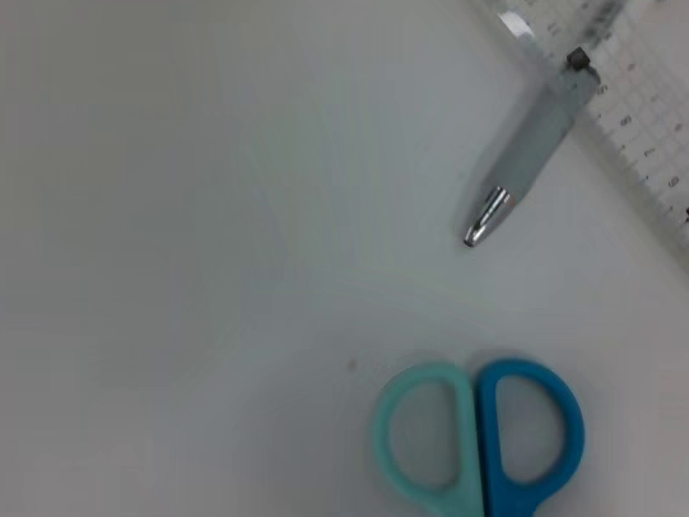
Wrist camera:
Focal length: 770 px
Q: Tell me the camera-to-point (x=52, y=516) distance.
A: around 7.4 in
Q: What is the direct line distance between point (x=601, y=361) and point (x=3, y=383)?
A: around 5.9 in
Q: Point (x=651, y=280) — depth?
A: around 8.0 in
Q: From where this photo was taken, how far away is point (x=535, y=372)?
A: around 7.6 in
